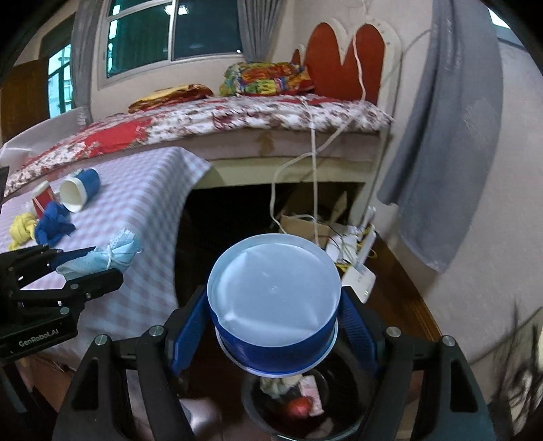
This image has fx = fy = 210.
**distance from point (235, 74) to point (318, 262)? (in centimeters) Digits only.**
155.7

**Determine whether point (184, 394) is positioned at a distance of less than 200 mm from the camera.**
no

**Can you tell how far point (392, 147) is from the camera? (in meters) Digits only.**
0.645

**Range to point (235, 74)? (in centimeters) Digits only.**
113.3

